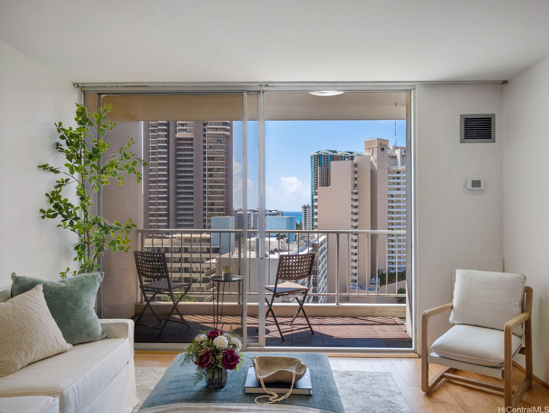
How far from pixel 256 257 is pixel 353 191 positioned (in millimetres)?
1967

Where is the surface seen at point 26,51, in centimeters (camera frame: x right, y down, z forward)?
(-191, -119, 298)

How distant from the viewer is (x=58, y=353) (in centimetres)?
236

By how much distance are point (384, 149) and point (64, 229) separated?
384 cm

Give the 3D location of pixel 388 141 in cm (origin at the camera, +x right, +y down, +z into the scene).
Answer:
(148, -84, 503)

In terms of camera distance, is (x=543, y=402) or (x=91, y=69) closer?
(x=543, y=402)

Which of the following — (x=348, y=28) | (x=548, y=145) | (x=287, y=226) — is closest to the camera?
(x=348, y=28)

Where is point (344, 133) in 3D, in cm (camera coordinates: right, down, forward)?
(90, -94, 499)

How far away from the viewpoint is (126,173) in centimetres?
387

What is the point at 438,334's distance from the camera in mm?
3680

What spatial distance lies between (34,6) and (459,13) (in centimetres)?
253

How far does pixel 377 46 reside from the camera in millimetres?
2859

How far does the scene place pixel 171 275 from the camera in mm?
3852

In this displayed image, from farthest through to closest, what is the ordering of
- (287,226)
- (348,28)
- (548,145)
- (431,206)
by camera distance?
(287,226), (431,206), (548,145), (348,28)

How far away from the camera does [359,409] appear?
2701mm

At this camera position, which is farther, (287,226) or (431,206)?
(287,226)

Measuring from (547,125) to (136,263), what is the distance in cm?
383

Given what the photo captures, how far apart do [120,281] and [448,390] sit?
3.14 metres

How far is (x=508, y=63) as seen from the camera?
10.4 ft

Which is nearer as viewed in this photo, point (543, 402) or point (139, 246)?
point (543, 402)

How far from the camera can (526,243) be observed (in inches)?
130

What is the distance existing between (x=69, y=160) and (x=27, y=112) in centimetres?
48

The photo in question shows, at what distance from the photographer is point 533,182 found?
3205 millimetres
